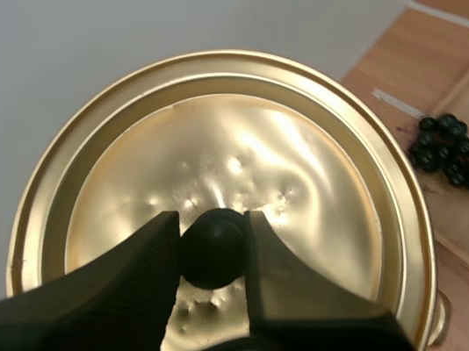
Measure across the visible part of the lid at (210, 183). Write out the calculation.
True size ≈ 15.7 cm
Edges: (41, 161), (426, 212)
Size in pixels = √((426 - 41)² + (212 - 161)²) = 388 px
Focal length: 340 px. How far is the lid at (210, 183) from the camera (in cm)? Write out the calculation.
Distance = focal length · true size / size in pixels = 340 · 15.7 / 388 = 13.8 cm
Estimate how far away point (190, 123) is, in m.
0.154
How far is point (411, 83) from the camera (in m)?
0.501
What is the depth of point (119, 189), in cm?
15.1
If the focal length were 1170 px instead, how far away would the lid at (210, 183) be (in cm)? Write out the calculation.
Distance = focal length · true size / size in pixels = 1170 · 15.7 / 388 = 47.3 cm
